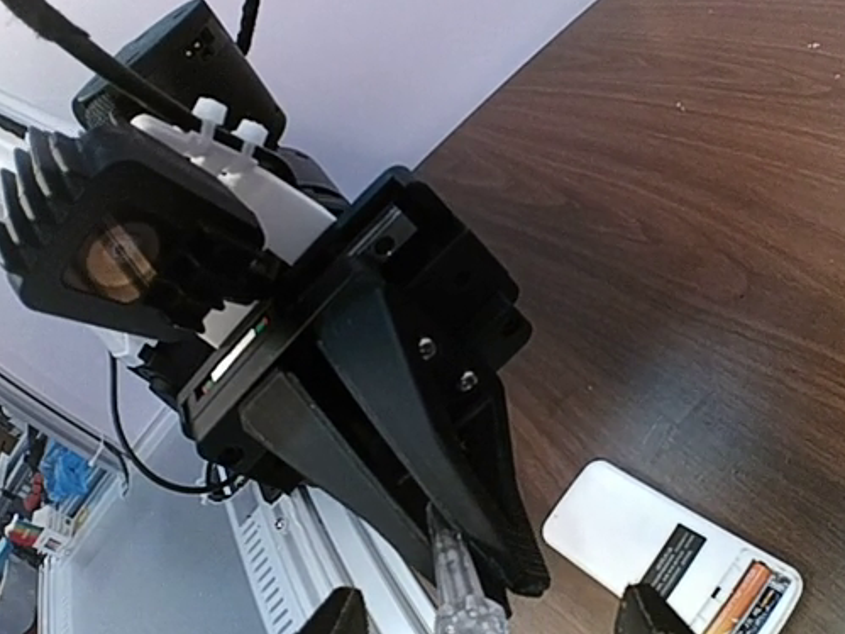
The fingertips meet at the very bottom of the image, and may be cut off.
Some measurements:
jaw tips to the white remote control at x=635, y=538 forward along the gripper's pointing direction: 12.9 cm.
L/R offset from the fingertips to the white remote control: Right 7.2 cm.
the orange battery sideways distance from gripper: Right 11.2 cm.
fingers-to-orange battery vertical offset, gripper frame: Down 11.8 cm.
side shift to align with the silvery screwdriver: Left 0.3 cm.
tool tip to the orange battery along axis: 8.2 cm.
